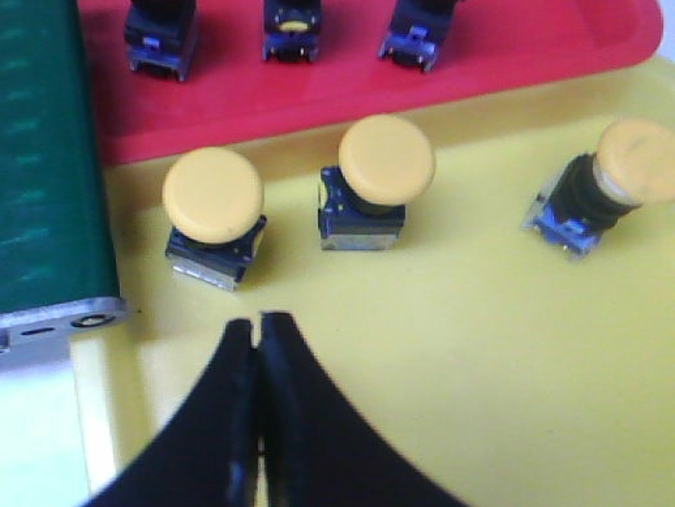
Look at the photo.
**Question:** How wide is the yellow button @ <213, 189> from the gripper's point of view (cm)? Tell me briefly.
**Answer:** 3.7 centimetres wide.

